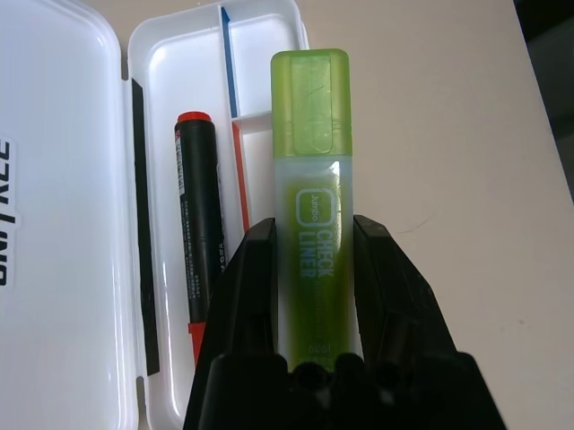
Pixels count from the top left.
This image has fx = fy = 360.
(1) Say whether the spot at (427, 305) is located less than 5.8 centimeters from the camera that shot this.
Solution: No
(2) Which is closer to where the photo was taken from, the spot at (476, 349) or the spot at (248, 126)?
Solution: spot at (476, 349)
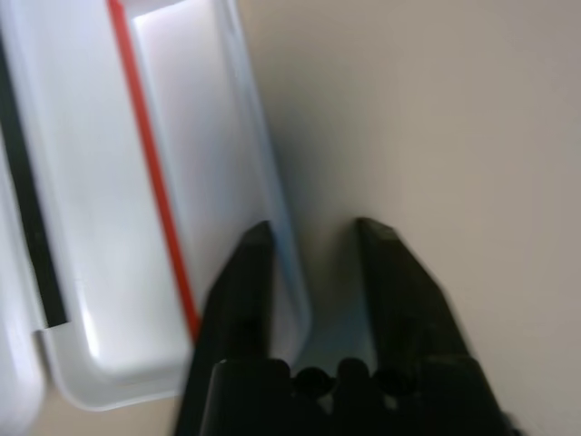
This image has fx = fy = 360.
(3) Say whether the spot at (133, 319) is located less than 20 centimeters from the camera that shot this.
Solution: Yes
(4) Which is closer to where the photo was taken from, the spot at (426, 288) or the spot at (565, 330)?
Solution: spot at (426, 288)
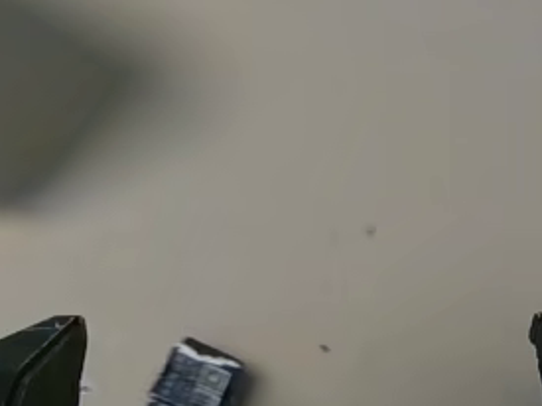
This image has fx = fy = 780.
(5) Say whether the spot at (129, 280) is located less than 8 centimeters from the camera that shot this.
Solution: No
(6) Which is closer to where the photo was taken from, the spot at (324, 292) or the spot at (34, 4)?
Solution: spot at (324, 292)
